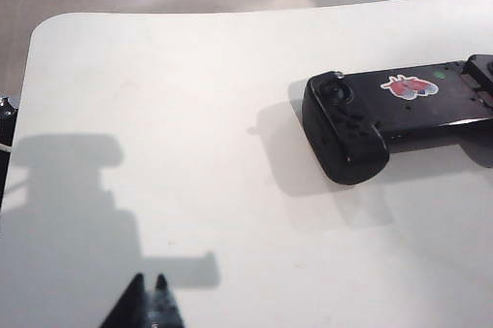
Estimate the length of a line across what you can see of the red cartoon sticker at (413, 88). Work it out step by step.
True size ≈ 4.8 cm
Opposite edges: (383, 84), (437, 92)
Size in the image = √((437 − 383)² + (92 − 84)²) = 55 px
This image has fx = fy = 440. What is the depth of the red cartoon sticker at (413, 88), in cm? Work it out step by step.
Depth = focal length × true size / size in the image = 440 × 4.8 / 55 = 38.4 cm
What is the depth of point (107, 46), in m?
0.495
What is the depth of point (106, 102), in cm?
43.2
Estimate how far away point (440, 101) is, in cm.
39.6
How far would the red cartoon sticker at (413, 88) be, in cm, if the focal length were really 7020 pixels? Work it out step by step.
Depth = focal length × true size / size in the image = 7020 × 4.8 / 55 = 612.7 cm
